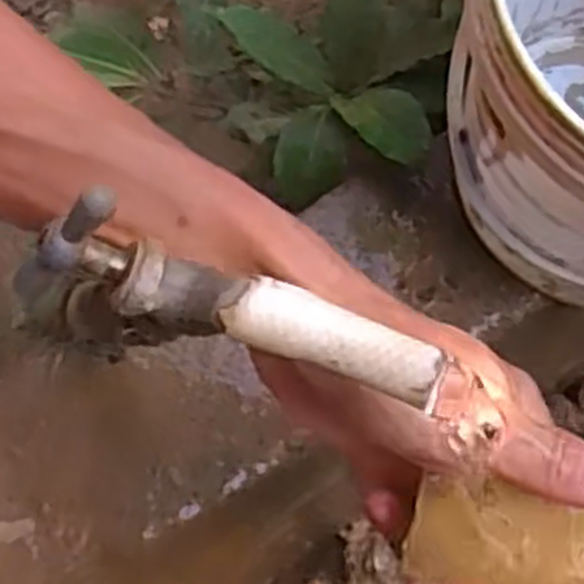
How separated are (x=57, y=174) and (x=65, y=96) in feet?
0.078

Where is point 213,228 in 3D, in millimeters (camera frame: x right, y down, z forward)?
(-24, -21, 308)

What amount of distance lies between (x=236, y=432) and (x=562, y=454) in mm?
195

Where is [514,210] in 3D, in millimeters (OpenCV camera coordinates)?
(104, -38, 431)

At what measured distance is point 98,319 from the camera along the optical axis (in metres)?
0.388

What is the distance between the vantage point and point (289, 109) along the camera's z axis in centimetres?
55.0

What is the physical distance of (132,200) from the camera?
11.86 inches

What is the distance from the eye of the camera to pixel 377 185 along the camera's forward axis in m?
0.508

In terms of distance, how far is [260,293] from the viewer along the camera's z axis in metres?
0.268

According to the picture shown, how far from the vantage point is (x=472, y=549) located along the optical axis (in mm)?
340

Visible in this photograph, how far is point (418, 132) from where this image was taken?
493mm

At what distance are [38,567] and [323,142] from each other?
0.255m

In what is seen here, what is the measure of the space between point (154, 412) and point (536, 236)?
204 millimetres

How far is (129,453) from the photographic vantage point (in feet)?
1.537

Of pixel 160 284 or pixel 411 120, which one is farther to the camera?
pixel 411 120

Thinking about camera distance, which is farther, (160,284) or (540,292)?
(540,292)

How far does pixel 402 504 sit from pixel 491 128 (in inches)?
6.52

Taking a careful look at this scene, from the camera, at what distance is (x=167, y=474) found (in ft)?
1.522

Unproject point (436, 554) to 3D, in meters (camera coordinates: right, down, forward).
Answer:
(0.054, 0.096, 0.346)

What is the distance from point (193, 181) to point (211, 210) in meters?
0.011
